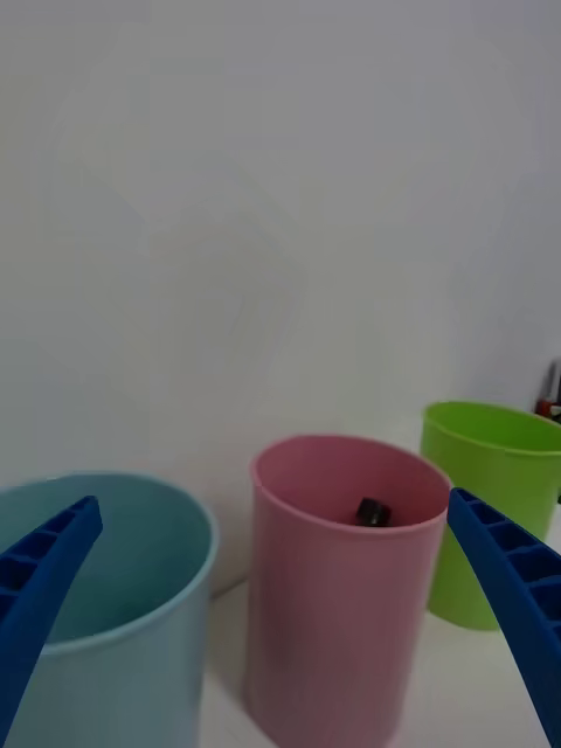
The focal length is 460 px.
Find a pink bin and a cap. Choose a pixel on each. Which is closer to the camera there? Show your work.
Pink bin: at (338, 608), depth: about 32.4 cm
Cap: at (373, 511), depth: about 44.2 cm
Compare the depths: 32.4 < 44.2
Closer to the camera: pink bin
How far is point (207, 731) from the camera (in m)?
0.385
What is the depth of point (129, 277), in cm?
36.2
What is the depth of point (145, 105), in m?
0.340
